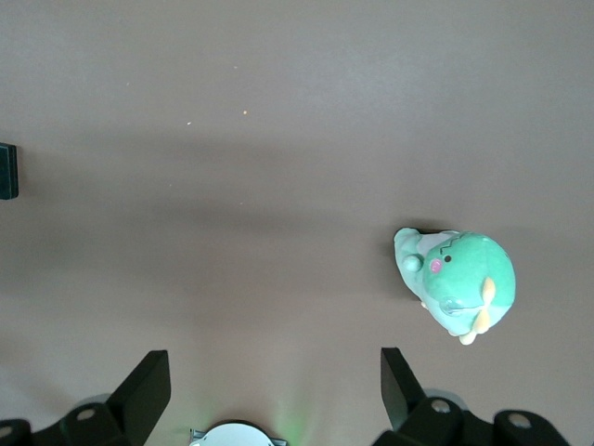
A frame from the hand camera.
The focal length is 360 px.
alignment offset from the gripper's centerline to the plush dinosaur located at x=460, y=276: 193 mm to the right / 25 mm down
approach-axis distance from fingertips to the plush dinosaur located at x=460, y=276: 232 mm
